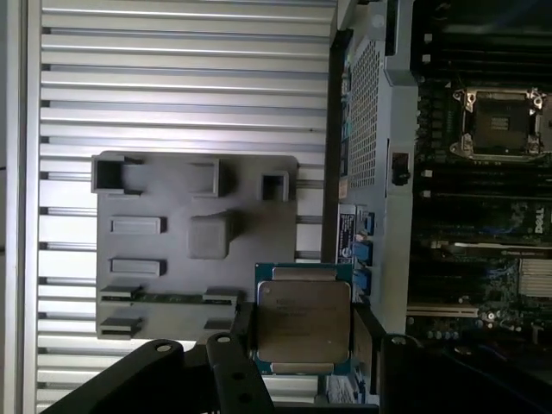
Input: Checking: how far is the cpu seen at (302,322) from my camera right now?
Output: 0.156 metres
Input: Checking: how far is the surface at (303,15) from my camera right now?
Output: 0.369 metres
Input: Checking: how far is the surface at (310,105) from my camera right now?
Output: 0.374 metres
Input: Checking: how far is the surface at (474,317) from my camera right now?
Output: 0.357 metres
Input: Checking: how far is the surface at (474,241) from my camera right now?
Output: 0.291 metres
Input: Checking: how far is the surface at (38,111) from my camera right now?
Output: 0.375 metres
